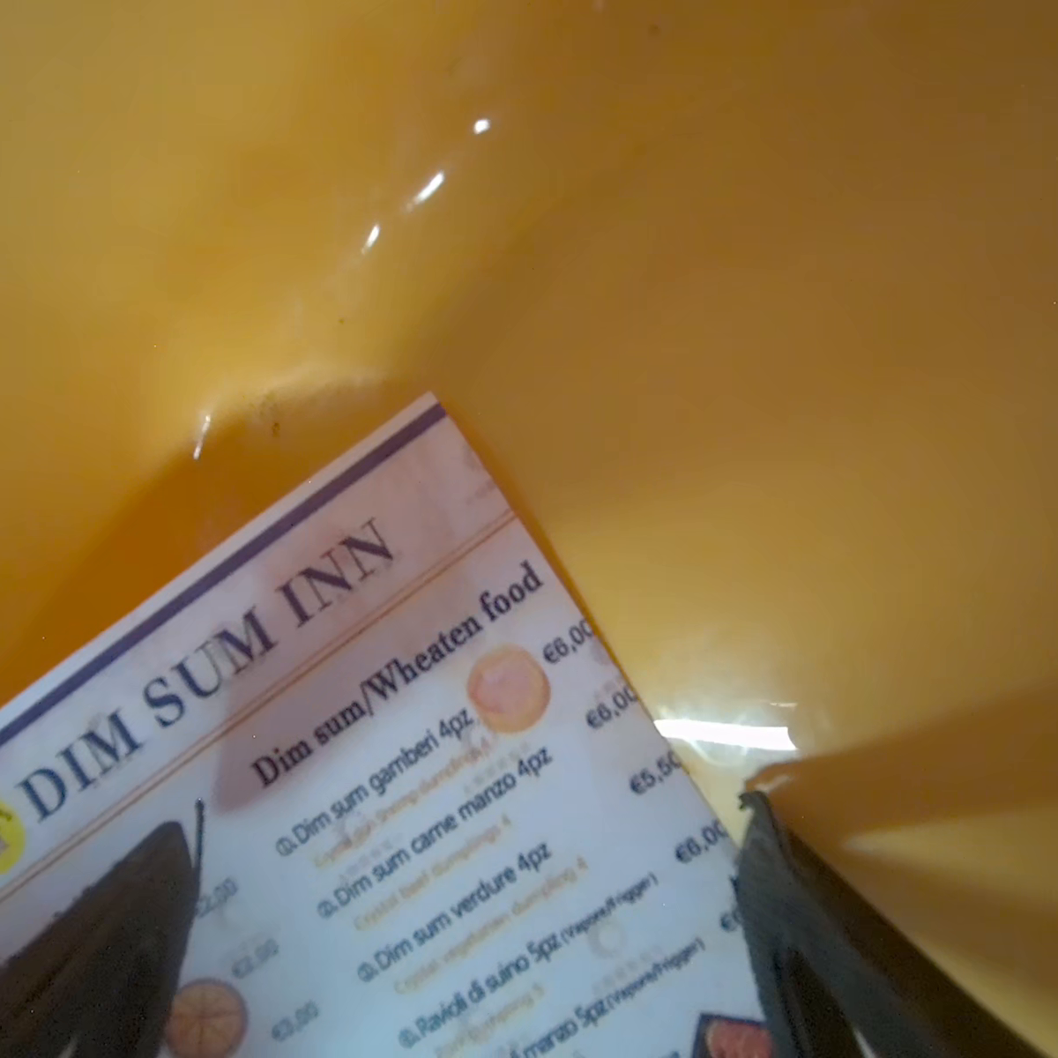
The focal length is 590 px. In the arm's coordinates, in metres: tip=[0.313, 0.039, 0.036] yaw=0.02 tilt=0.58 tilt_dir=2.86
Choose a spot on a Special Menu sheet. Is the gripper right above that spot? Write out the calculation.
Special Menu sheet: at (469, 865)
Going straight down, the gripper lands at: (472, 849)
Error right in the image: about 0.000 m
Error up in the image: about -0.004 m
Image right, in the arm's axes = (cos(yaw), sin(yaw)) = (cos(0.02), sin(0.02)) = (1.000, 0.020)
Image up, in the arm's axes = (-sin(yaw), cos(yaw)) = (-0.020, 1.000)
Move = error right * image right + error up * image up = 0.000 * (1.000, 0.020) + (-0.004) * (-0.020, 1.000) = (0.000, -0.004) m
Target = tip + move = (0.313, 0.039) + (0.000, -0.004) = (0.313, 0.035) m
Distance to move = sqrt(0.000^2 + (-0.004)^2) = 0.004 m
Lined up (within 0.02 m)? 0.004 < 0.02, so yes
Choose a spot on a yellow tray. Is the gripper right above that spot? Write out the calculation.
Yellow tray: at (851, 299)
Going straight down, the gripper lands at: (472, 849)
Error right in the image: about 0.039 m
Error up in the image: about 0.079 m
Image right, in the arm's axes = (cos(yaw), sin(yaw)) = (cos(0.02), sin(0.02)) = (1.000, 0.020)
Image up, in the arm's axes = (-sin(yaw), cos(yaw)) = (-0.020, 1.000)
Move = error right * image right + error up * image up = 0.039 * (1.000, 0.020) + 0.079 * (-0.020, 1.000) = (0.037, 0.080) m
Target = tip + move = (0.313, 0.039) + (0.037, 0.080) = (0.350, 0.119) m
Distance to move = sqrt(0.037^2 + 0.080^2) = 0.088 m
Lined up (within 0.02 m)? 0.088 >= 0.02, so no
